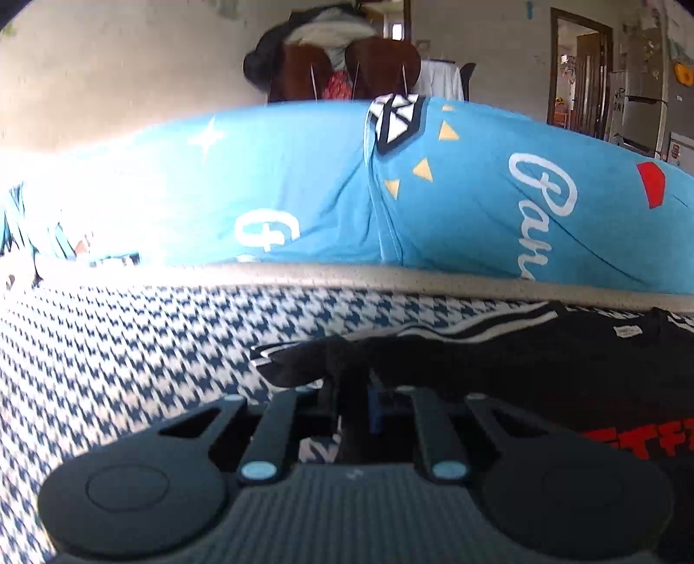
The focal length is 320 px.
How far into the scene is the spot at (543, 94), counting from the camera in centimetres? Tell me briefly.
About 247.4 cm.

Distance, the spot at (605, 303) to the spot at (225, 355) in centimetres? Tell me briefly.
About 37.1 cm.

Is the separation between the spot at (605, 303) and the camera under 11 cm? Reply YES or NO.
NO

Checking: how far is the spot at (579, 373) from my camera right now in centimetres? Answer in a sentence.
It's roughly 19.6 cm from the lens.

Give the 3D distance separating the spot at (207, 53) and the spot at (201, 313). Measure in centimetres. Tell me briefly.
Just about 144.5 cm.

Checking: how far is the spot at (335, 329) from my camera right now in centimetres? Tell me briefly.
Around 26.0 cm.

